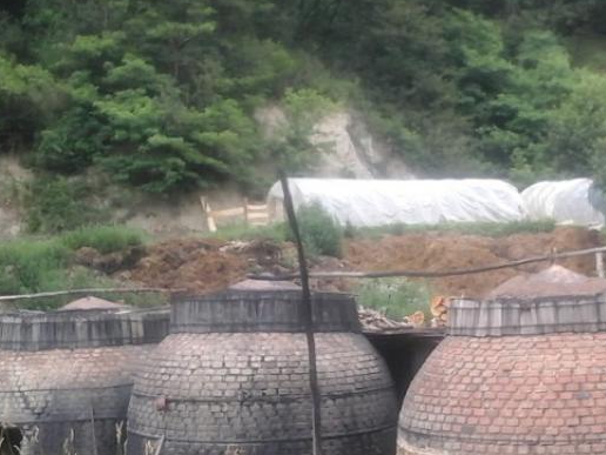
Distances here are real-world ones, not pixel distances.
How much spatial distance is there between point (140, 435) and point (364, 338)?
2722mm

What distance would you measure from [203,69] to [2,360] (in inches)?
874

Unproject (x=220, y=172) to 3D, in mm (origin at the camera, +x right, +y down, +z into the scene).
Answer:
(-2552, -1709, 33899)

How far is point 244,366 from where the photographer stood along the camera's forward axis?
11407mm

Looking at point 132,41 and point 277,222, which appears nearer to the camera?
point 277,222

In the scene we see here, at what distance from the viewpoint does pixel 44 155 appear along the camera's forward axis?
32.9 m

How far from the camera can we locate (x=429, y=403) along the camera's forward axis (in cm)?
879

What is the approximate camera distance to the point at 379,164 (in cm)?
3903

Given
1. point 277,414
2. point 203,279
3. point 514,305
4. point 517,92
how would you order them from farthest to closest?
point 517,92 → point 203,279 → point 277,414 → point 514,305

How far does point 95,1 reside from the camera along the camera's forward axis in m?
36.3

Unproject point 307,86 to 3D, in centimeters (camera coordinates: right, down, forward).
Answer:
(16, -504, 3887)

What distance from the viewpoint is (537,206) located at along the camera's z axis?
33.4 metres

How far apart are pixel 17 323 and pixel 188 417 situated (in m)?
3.58

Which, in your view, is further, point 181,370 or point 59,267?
point 59,267

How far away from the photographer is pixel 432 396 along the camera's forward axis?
8.79m

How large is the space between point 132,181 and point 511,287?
24961mm

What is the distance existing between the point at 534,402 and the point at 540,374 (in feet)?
0.79

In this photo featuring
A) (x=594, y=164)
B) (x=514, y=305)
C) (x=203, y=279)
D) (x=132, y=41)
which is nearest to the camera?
(x=514, y=305)

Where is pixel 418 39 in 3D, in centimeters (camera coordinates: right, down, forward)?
(440, -715, 4108)

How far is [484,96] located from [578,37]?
24.4 feet

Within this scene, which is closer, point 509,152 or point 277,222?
point 277,222

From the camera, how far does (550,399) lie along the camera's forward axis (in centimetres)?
816

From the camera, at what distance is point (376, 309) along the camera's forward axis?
63.7ft
